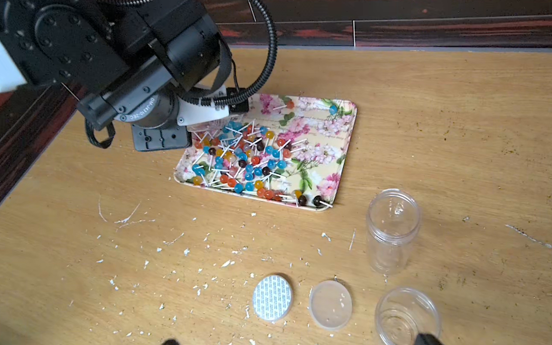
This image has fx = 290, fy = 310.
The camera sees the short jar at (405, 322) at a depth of 0.327 m.
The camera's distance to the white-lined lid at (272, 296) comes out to 0.377 m.
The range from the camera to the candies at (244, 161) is 0.516 m.
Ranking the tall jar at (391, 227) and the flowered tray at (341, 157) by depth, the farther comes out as the flowered tray.
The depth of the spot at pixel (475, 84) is 0.477 m.
